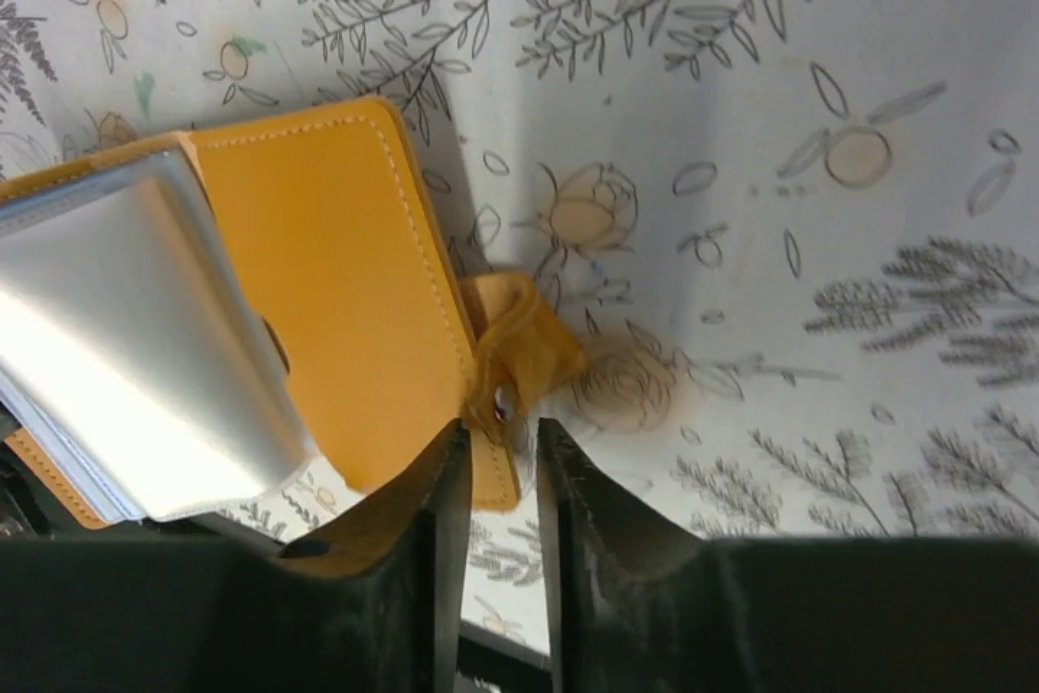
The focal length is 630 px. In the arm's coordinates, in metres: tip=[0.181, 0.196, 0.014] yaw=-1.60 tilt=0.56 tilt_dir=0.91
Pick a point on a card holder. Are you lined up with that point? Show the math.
Card holder: pixel (417, 350)
Spot straight below the gripper: (503, 430)
Error right in the picture ≈ -0.022 m
Error up in the picture ≈ 0.016 m
Picture right, in the arm's axes = (cos(yaw), sin(yaw)) = (cos(-1.60), sin(-1.60)) = (-0.029, -1.000)
Picture up, in the arm's axes = (-sin(yaw), cos(yaw)) = (1.000, -0.029)
Move = error right × picture right + error up × picture up = -0.022 × (-0.029, -1.000) + 0.016 × (1.000, -0.029) = (0.017, 0.022) m
Target = tip + move = (0.181, 0.196) + (0.017, 0.022) = (0.198, 0.218) m
Distance to move = √(0.017² + 0.022²) = 0.028 m
Lined up (within 0.02 m)? 0.028 ≥ 0.02, so no
